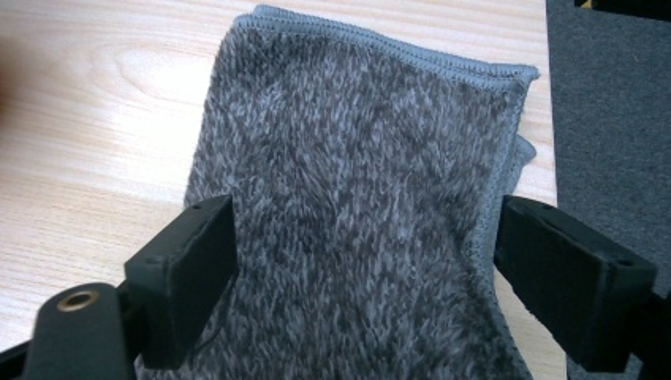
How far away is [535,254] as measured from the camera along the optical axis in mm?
77

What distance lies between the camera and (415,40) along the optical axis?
0.587 feet

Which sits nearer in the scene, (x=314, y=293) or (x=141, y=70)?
(x=314, y=293)

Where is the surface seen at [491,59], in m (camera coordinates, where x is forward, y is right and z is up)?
(0.175, 0.080, 0.067)

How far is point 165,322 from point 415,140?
0.336 ft

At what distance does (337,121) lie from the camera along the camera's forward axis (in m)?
0.131

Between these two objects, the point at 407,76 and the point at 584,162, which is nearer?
the point at 407,76

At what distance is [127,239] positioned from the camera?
0.137 m

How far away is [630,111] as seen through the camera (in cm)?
93.4

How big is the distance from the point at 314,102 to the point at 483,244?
0.080 metres

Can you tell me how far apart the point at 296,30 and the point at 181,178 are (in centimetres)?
7.8

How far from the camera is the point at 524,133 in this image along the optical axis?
158 mm

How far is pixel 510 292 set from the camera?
0.122 meters

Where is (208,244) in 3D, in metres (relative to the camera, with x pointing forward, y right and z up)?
(0.076, -0.028, -0.012)

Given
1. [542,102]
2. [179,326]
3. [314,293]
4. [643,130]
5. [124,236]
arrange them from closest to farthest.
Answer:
[179,326]
[314,293]
[124,236]
[542,102]
[643,130]

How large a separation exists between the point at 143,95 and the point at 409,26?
0.139 metres

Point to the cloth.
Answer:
(356, 206)

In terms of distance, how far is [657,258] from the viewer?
0.784 m
